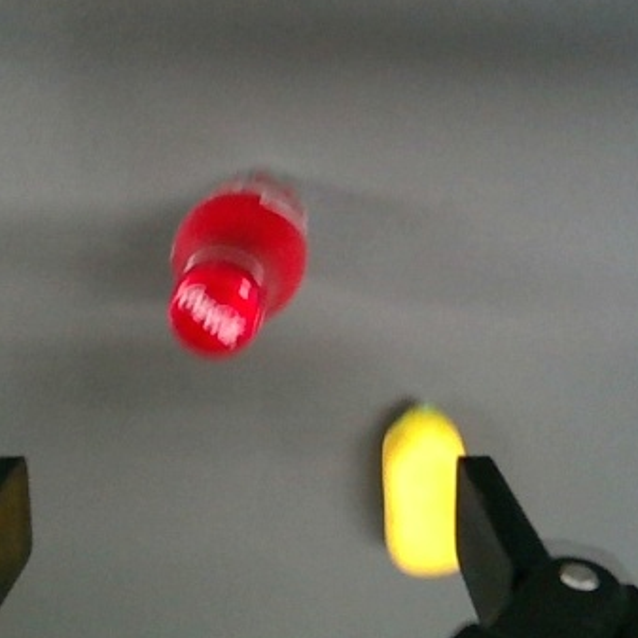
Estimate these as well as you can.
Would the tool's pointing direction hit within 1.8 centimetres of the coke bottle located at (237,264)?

no

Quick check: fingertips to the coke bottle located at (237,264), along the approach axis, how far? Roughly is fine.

6 centimetres

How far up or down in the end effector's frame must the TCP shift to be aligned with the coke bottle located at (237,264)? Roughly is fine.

3 centimetres up

